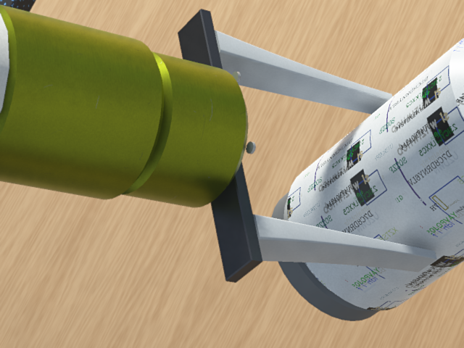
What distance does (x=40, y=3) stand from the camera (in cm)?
191.1

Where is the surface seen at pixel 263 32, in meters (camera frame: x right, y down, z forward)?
(0.040, -0.178, 1.868)

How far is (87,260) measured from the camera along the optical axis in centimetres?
177.4

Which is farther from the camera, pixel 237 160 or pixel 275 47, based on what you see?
pixel 275 47

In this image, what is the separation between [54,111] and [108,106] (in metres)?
0.022

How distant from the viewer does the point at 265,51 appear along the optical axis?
65.0cm

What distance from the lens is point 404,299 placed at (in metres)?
0.695

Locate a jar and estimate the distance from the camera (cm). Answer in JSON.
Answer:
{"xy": [388, 194], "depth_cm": 64.6}

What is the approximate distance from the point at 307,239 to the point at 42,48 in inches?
5.48

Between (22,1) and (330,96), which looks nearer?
(330,96)

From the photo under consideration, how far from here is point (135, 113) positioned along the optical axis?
1.824ft

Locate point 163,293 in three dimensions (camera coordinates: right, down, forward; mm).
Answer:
(-80, 140, 1750)

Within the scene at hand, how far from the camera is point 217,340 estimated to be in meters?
1.723

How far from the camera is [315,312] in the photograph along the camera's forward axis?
1725 millimetres

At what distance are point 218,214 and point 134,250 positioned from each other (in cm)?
117.9

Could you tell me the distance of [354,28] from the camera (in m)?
1.859

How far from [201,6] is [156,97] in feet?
4.396

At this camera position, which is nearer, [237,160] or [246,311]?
[237,160]
